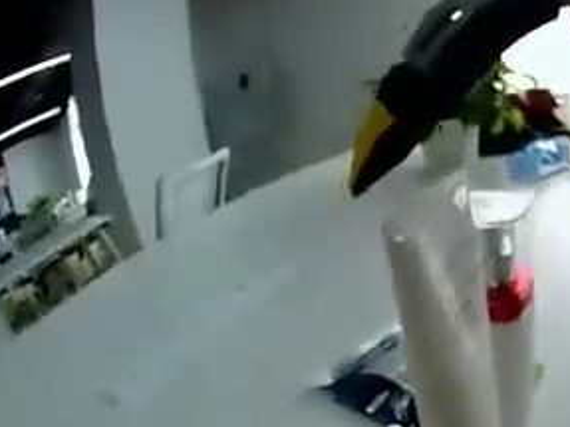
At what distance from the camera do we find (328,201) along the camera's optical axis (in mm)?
918

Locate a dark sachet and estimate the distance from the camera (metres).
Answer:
(374, 394), 0.299 metres

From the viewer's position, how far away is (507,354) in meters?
0.16

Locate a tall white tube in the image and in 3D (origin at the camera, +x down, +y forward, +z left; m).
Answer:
[445, 360], at (0.047, 0.121, -0.051)

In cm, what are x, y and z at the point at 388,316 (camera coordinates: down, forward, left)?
(10.4, 40.6, -10.4)

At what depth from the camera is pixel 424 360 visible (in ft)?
0.40

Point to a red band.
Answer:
[511, 308]

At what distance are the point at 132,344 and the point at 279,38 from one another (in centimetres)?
266.9

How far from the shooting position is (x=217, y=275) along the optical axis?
27.11 inches

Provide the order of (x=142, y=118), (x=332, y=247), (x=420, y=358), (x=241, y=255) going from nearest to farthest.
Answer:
(x=420, y=358) → (x=332, y=247) → (x=241, y=255) → (x=142, y=118)

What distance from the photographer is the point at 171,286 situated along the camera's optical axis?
71.2 centimetres

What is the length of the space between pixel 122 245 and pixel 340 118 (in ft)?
5.43

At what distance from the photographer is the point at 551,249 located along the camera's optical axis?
447 mm

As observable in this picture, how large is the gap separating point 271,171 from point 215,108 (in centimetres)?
73.6

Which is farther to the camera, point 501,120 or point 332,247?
point 501,120

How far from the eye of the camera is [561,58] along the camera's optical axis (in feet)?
5.76

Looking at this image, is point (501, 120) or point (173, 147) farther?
point (173, 147)

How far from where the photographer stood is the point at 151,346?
0.52 m

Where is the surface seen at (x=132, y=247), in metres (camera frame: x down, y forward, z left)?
(0.153, 2.677, 1.030)

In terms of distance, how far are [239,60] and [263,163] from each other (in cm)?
82.8
